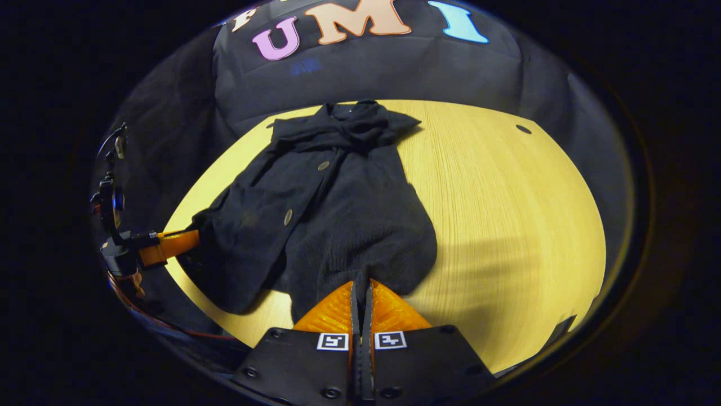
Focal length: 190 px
Depth estimate for the surface at 347,237, please.
Options: 11.0 cm | 17.3 cm
Answer: 17.3 cm
Is the surface at 294,102 nearer the camera than the surface at 352,90, or is it the reverse?
Options: the surface at 294,102 | the surface at 352,90
Answer: the surface at 352,90
If you measured from the camera, would the surface at 458,259 or the surface at 480,144 be closer?
Options: the surface at 480,144 | the surface at 458,259
Answer: the surface at 458,259
